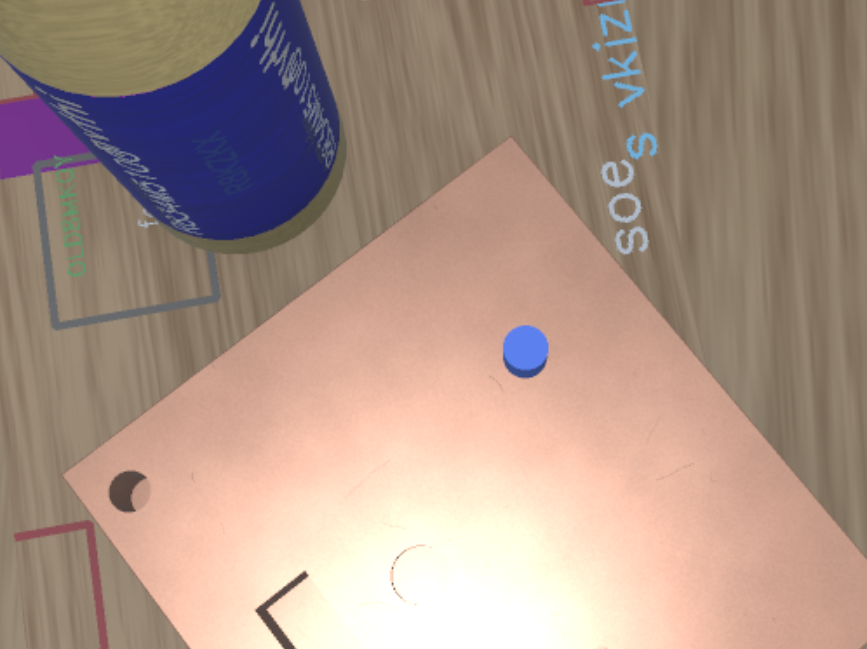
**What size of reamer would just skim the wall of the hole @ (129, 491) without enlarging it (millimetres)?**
12

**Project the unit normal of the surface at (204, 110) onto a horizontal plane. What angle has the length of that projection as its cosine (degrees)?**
0

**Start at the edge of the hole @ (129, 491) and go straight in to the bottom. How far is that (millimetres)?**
19

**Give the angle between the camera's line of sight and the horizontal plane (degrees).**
76

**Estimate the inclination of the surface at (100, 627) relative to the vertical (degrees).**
90

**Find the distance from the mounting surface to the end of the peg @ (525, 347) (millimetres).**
12

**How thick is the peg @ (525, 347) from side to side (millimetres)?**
12

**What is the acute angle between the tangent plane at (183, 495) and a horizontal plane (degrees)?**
0

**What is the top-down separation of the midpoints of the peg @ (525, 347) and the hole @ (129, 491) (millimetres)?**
116

